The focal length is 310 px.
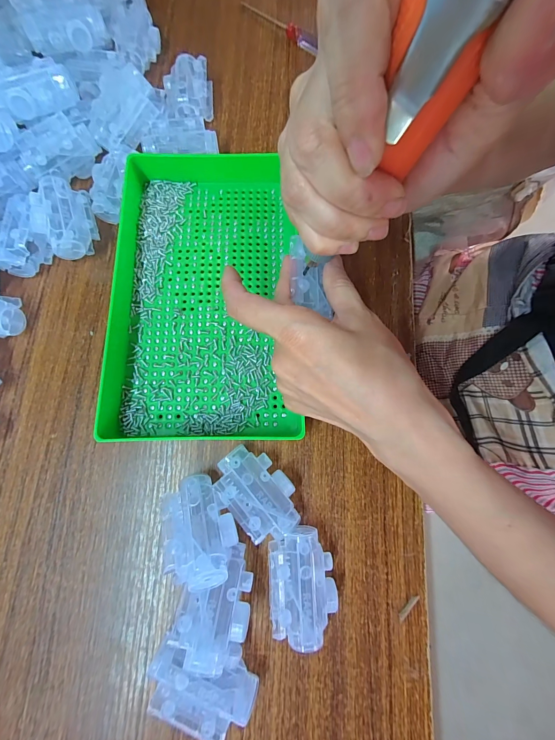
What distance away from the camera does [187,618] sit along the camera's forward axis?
19.0 centimetres

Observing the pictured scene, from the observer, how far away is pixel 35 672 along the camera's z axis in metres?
0.21

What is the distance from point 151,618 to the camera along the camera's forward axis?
0.22m

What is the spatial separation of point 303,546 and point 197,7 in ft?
1.90

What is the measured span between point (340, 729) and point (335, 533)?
12.0 cm

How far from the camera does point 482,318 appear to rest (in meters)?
0.33

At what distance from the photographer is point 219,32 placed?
0.35 metres

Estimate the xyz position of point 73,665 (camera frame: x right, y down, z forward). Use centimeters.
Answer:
(-14.4, 20.7, 21.5)

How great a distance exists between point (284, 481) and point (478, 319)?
27.1cm

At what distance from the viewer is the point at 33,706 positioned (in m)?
0.21

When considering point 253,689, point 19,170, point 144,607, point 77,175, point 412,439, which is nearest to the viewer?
point 412,439

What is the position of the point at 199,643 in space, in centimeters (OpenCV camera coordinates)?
(-4.8, 16.6, 18.5)

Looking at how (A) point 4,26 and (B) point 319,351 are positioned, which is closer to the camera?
(B) point 319,351

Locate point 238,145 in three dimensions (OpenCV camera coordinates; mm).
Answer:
(-41, -232, 317)

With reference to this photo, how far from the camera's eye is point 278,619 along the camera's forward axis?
0.20m

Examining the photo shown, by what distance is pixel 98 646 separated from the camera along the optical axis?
0.714 feet

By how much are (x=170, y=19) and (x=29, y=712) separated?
0.66 m

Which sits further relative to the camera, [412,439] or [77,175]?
[77,175]

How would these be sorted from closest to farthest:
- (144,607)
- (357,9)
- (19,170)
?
1. (357,9)
2. (144,607)
3. (19,170)

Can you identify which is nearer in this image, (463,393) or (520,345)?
(520,345)

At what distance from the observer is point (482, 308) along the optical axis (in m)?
0.33

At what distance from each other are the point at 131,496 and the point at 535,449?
1.195 feet

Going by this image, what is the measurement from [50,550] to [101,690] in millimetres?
101
